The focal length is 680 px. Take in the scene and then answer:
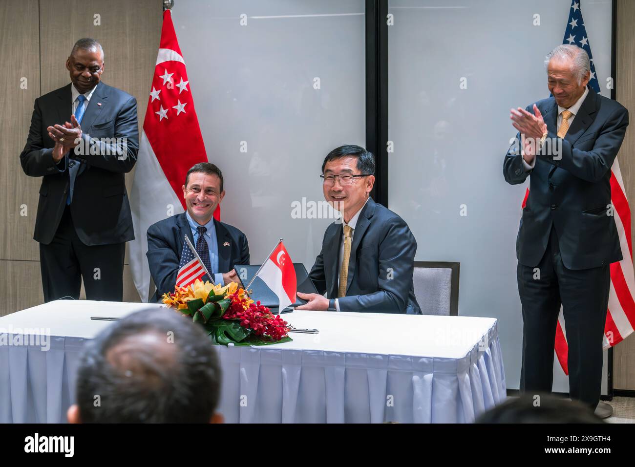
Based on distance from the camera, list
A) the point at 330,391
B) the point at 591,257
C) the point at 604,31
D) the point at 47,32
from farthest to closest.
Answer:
the point at 47,32 > the point at 604,31 > the point at 591,257 > the point at 330,391

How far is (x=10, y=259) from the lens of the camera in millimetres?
4938

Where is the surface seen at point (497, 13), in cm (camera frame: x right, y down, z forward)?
(111, -135, 414)

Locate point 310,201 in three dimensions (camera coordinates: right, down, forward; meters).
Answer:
(-0.04, -0.22, 4.49)

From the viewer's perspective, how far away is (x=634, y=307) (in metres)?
3.89

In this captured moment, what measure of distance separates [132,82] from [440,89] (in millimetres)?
2125

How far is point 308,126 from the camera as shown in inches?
177

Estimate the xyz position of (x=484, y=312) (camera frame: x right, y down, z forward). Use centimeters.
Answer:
(107, 50, 430)

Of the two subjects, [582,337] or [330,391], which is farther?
[582,337]

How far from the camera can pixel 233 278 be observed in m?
3.36

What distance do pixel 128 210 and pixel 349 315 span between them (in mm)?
1832

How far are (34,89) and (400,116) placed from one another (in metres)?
2.59

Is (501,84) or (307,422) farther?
(501,84)

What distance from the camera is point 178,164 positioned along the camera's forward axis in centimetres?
443

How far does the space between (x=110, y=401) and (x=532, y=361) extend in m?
3.06

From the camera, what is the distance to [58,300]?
3.18 meters

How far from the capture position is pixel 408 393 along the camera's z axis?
6.98 ft

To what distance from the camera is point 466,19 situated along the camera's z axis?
13.8ft

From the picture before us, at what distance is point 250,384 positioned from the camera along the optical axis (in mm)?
2266

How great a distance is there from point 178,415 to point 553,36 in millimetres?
3901

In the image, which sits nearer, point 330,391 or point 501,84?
point 330,391

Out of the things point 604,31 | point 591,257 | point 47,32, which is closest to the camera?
point 591,257

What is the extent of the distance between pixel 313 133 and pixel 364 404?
2616mm
